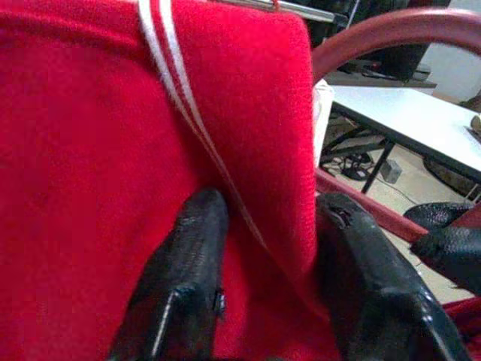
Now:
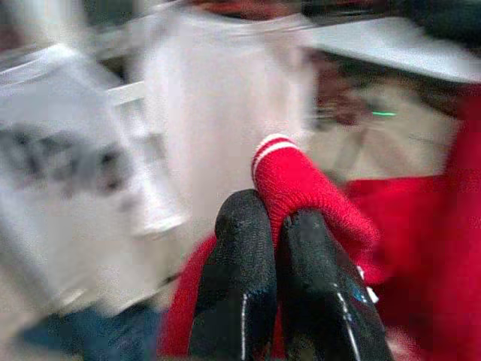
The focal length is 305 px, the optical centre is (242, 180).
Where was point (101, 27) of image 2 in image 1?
hidden
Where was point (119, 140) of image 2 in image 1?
hidden
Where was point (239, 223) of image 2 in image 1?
on the gripper
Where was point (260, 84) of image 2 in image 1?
hidden
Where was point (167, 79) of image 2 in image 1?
hidden
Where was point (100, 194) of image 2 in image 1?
hidden
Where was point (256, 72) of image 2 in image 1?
hidden
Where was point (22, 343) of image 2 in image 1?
out of view
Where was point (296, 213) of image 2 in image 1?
on the gripper
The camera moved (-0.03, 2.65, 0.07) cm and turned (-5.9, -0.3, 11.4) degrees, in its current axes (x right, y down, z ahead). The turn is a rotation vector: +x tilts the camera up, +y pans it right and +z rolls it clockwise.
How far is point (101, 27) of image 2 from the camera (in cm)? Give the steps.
Match in image 1: hidden, so can't triangulate
Estimated depth ~ 99.8 cm
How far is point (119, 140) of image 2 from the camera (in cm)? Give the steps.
Match in image 1: hidden, so can't triangulate
Estimated depth ~ 45.9 cm
